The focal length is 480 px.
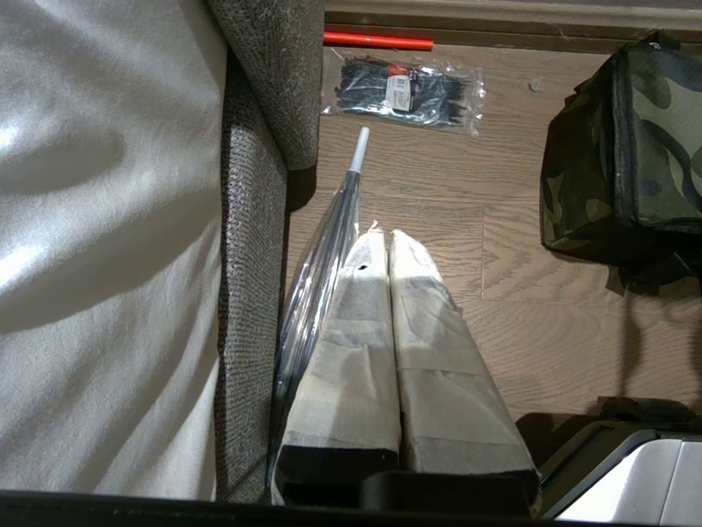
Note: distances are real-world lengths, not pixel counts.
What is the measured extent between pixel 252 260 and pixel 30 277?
247 millimetres

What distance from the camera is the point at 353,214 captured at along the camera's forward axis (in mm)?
669

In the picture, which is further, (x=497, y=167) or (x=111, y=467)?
(x=497, y=167)

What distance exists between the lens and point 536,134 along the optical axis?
2.266 ft

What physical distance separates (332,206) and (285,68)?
339 millimetres

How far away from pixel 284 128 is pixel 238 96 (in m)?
0.079

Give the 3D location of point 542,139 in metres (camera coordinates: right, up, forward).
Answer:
(0.275, 0.178, 0.689)

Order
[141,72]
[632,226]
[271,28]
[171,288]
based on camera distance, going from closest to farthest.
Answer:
[141,72]
[171,288]
[271,28]
[632,226]

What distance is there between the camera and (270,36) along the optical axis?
0.293 m

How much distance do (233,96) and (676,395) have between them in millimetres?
665

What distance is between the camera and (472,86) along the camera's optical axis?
699 mm

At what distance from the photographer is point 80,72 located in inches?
6.17

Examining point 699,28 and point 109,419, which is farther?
point 699,28

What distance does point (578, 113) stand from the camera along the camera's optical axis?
577mm

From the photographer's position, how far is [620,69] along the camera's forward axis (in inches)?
20.04

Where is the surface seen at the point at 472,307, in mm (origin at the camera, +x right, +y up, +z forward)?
(165, -61, 655)

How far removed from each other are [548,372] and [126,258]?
59.4 centimetres

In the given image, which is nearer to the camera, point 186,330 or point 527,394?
point 186,330

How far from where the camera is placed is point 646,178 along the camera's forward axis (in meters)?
0.492

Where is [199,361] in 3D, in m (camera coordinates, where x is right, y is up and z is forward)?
(-0.087, -0.057, 0.268)

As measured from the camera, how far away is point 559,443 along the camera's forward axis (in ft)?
2.063

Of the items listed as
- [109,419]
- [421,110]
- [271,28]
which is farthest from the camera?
[421,110]

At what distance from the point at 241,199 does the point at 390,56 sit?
459 mm
